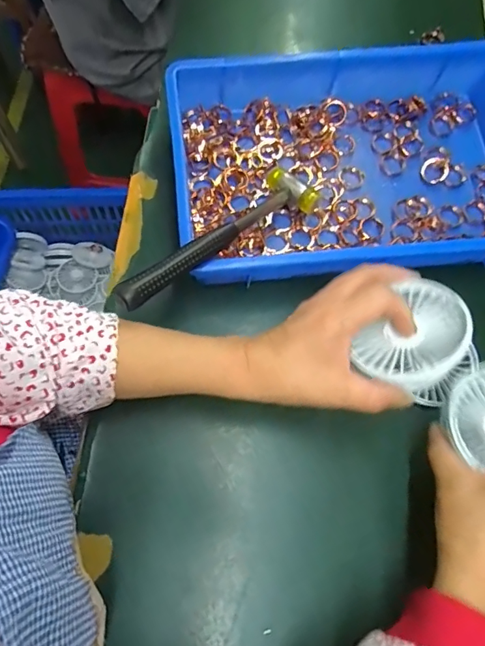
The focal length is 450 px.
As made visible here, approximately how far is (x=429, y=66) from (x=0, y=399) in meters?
0.54

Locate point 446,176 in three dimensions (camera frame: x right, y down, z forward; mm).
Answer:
(220, -158, 514)

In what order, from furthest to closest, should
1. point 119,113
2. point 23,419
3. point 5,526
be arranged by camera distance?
point 119,113
point 23,419
point 5,526

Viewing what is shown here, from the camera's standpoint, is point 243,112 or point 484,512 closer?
point 484,512

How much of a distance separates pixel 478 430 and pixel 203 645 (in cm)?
29.4

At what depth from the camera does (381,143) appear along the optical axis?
0.53 m

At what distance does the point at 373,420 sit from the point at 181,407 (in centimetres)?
18.6

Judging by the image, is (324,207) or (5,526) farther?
(324,207)

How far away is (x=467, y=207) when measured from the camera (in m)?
0.50

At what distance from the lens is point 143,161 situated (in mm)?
510

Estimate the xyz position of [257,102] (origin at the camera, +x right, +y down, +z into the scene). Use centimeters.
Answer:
(1.5, -24.7, 52.6)

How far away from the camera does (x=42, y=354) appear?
0.31m

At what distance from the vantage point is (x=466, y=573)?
30.4cm

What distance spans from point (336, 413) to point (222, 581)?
7.46 inches

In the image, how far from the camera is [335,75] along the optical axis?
1.677ft

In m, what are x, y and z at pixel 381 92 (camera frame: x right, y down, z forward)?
(0.157, -0.260, 0.539)

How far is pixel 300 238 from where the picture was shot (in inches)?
19.13

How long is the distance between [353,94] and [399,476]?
0.42 m

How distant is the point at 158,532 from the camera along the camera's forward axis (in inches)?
16.66

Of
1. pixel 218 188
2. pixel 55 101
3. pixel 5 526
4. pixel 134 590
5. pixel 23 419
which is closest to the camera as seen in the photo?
pixel 5 526

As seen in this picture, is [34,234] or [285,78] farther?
[34,234]

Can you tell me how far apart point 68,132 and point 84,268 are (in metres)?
0.31

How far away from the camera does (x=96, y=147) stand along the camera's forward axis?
1294mm
